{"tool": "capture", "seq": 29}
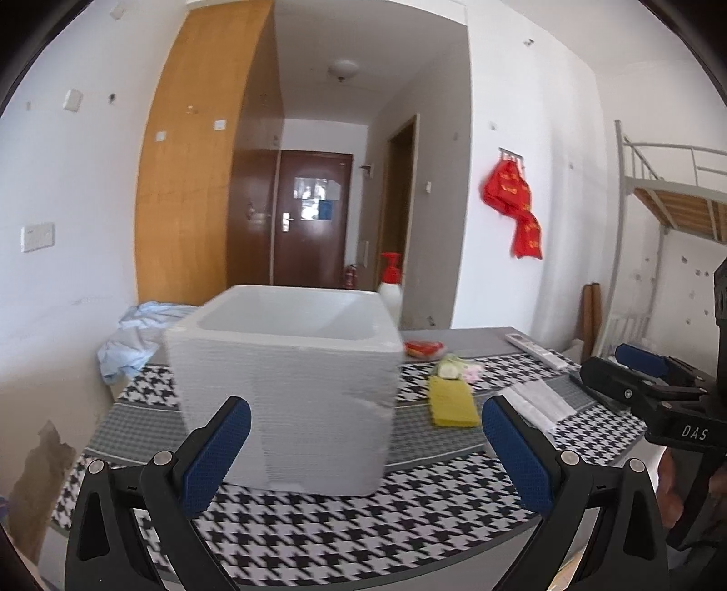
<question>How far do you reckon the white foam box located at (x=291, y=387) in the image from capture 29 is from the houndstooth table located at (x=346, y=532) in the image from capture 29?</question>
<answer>roughly 0.5 ft</answer>
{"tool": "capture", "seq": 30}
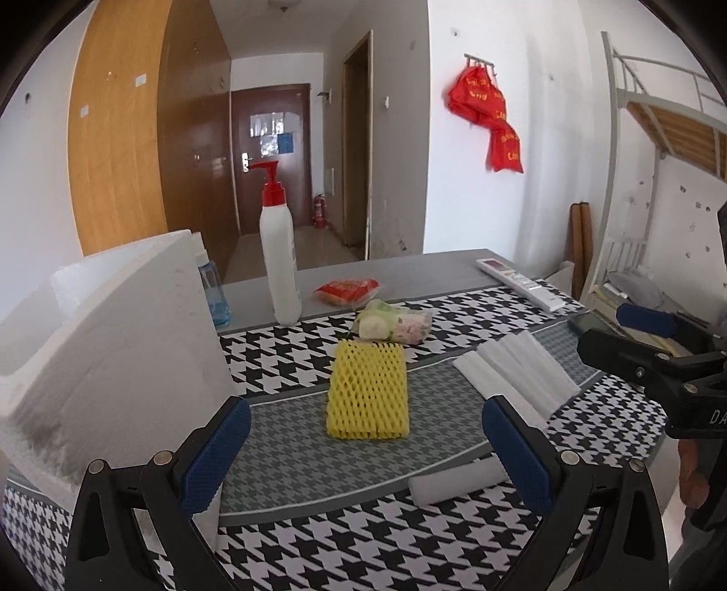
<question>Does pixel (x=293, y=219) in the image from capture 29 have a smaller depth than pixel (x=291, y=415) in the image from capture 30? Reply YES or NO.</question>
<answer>NO</answer>
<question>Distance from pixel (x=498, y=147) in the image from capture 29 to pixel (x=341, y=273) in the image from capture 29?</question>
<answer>roughly 9.7 ft</answer>
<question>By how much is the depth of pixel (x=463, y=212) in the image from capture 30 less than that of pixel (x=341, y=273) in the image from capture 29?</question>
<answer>8.7 ft</answer>
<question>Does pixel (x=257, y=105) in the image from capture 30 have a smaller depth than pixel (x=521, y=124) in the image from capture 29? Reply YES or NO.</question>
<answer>NO</answer>
